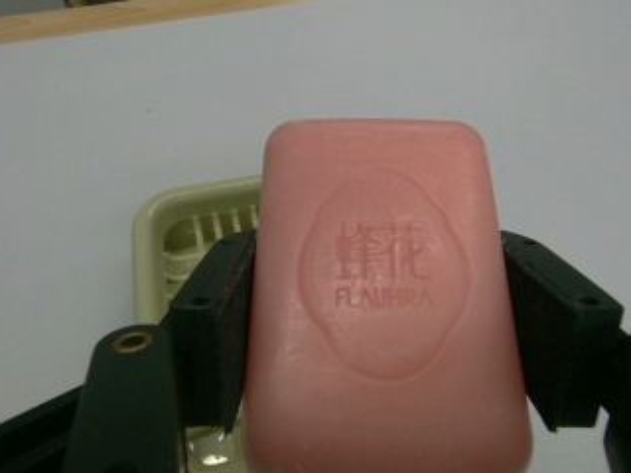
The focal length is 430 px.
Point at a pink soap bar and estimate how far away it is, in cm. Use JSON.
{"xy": [387, 389], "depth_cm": 6.8}
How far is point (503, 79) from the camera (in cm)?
29.5
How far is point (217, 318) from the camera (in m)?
0.07
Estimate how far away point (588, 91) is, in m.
0.29
